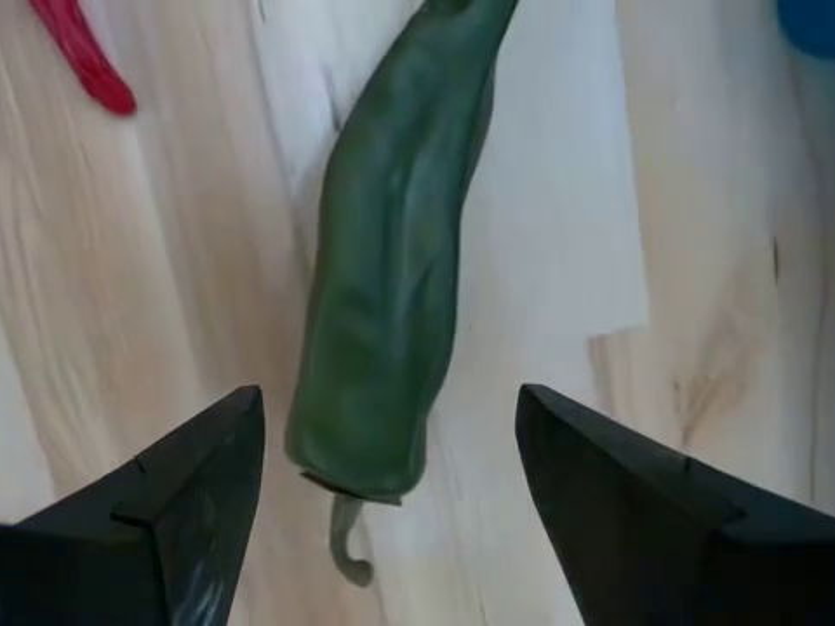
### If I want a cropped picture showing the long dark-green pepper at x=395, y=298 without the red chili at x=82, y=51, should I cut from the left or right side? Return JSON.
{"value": "left"}

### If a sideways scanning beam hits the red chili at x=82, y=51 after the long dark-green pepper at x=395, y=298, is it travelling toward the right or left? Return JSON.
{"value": "left"}

